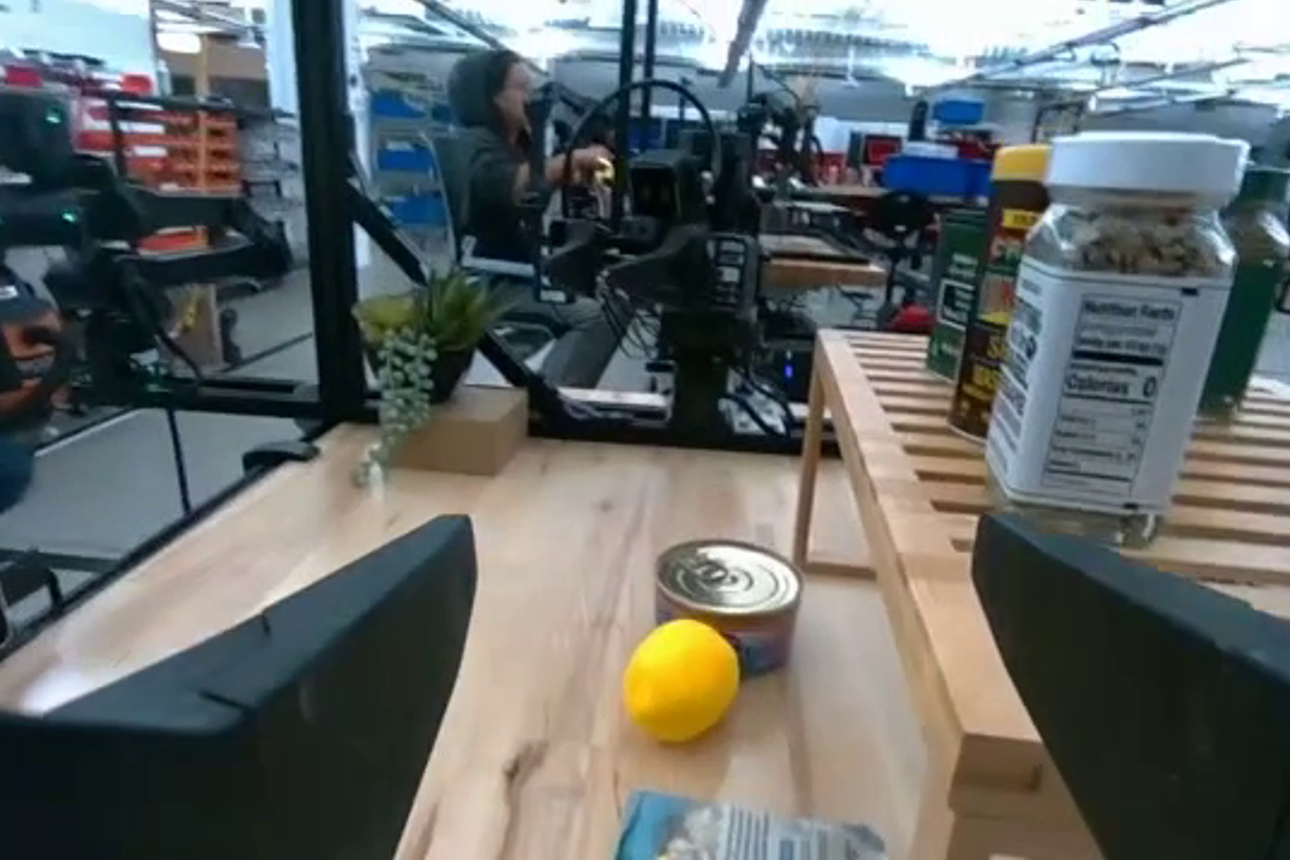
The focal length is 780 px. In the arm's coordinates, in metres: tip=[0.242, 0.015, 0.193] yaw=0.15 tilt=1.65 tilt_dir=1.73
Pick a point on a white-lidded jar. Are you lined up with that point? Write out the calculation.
White-lidded jar: pixel (1123, 320)
Where the gripper would land if it went straight down: below the image
Gap right in the image ≈ 0.108 m
Gap up in the image ≈ 0.100 m
Image right, in the arm's axes = (cos(yaw), sin(yaw)) = (cos(0.15), sin(0.15)) = (0.989, 0.149)
Image up, in the arm's axes = (-sin(yaw), cos(yaw)) = (-0.149, 0.989)
Move = gap right × image right + gap up × image up = 0.108 × (0.989, 0.149) + 0.100 × (-0.149, 0.989) = (0.092, 0.115) m
Target = tip + move = (0.242, 0.015) + (0.092, 0.115) = (0.334, 0.130) m
Length of the move = √(0.092² + 0.115²) = 0.147 m
Lined up (within 0.02 m)? 0.147 ≥ 0.02, so no
